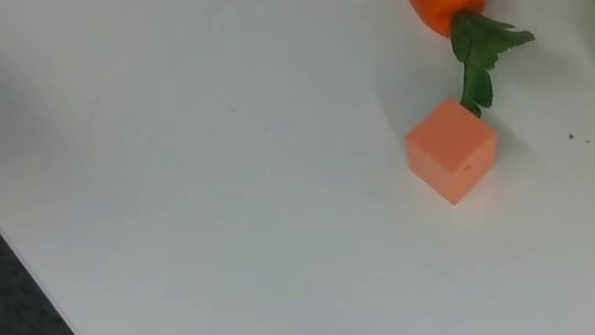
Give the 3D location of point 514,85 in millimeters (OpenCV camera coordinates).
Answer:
(128, -49, 547)

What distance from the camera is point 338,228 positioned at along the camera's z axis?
0.517m

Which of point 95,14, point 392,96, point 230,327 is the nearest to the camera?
point 230,327

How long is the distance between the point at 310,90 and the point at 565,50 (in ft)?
0.512

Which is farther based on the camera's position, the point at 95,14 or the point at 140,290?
the point at 95,14

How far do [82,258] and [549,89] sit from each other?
0.934 feet

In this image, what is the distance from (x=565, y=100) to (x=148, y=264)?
25.7 centimetres

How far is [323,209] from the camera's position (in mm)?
525

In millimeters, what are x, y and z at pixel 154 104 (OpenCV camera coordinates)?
(-86, -38, 584)

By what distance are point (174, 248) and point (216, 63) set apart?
5.06 inches

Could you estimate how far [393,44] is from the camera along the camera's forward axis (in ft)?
1.896

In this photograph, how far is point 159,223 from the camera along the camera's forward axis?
1.768 ft

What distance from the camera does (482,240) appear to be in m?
0.498

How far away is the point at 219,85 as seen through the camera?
1.914 feet

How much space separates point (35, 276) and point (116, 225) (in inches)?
2.02

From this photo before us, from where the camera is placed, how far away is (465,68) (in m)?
0.543

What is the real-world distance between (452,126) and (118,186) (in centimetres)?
19.8

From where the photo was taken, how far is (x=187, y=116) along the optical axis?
57.6 cm

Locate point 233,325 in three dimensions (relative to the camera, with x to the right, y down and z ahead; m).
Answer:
(-0.034, 0.084, 0.498)

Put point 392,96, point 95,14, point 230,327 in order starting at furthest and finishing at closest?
point 95,14, point 392,96, point 230,327

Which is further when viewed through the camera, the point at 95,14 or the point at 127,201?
the point at 95,14

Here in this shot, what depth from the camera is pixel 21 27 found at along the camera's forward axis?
63.5 cm
